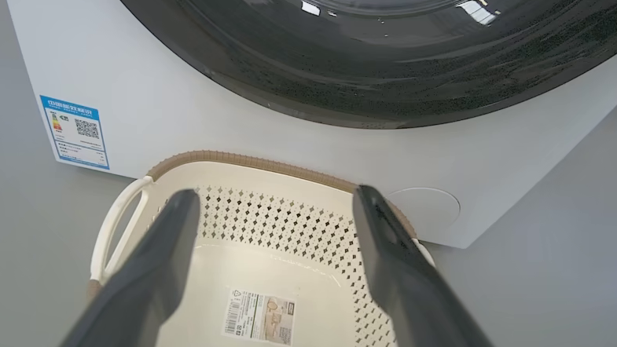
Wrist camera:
How far apart are the washing machine door at (334,70) and pixel (314,20) in real space, point to point (cm)? Roughly is fine. Leave out the unit.
4
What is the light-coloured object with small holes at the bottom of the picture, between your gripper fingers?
It is a cream-coloured plastic laundry basket.
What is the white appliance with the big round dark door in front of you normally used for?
It is normally used for doing laundry.
Tell me how far it is between pixel (524,136) and the basket at (288,228). (in cm) Roughly is fine. Leave out the unit.
27
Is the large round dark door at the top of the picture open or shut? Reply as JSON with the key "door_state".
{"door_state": "shut"}
What is the true 3D distance from the blue sticker at (77,132) to pixel (51,285) (cm)? Roughly is fine. Leave out the unit.
17
